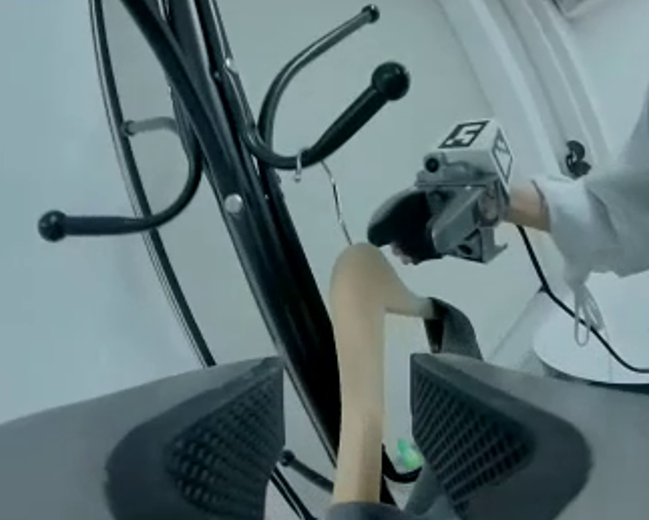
1. the spot at (469, 183) further than 590 millimeters from cam
Yes or no?
no
2. The spot at (505, 203) — depth in millimeters? A rough figure will do.
292 millimeters
3. So how much further back is the spot at (394, 19) than the spot at (491, 384), then in millimeters? A rough figure will do.
913 millimeters
4. What's the z-distance of the spot at (228, 187) from the camera in millimeters? A rough figure will do.
184 millimeters
5. At what distance from the camera does the spot at (272, 304) appear in millimeters? A rough figure will do.
205 millimeters
